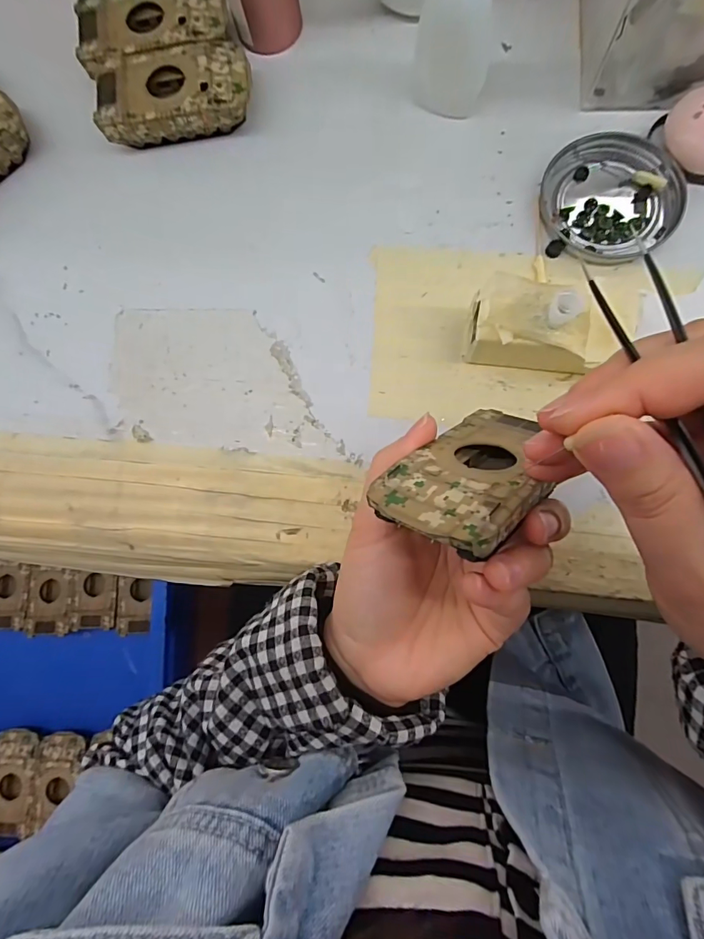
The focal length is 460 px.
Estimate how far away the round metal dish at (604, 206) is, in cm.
27.0
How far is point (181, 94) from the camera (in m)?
0.281
